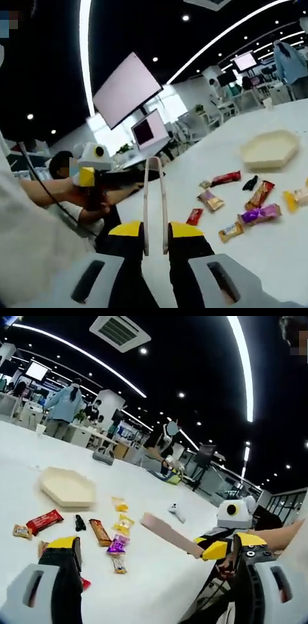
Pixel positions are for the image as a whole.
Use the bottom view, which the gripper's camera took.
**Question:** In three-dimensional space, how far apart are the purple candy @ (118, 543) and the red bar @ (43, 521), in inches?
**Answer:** 7.0 in.

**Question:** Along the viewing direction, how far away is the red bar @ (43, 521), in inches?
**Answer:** 7.8 in.

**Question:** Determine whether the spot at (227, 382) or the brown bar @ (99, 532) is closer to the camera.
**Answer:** The brown bar @ (99, 532).

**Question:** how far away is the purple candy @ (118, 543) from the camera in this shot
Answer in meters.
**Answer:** 0.270 m.

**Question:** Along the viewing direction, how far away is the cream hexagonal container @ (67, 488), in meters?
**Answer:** 0.381 m.

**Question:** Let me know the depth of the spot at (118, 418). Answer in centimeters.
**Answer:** 380.1 cm.

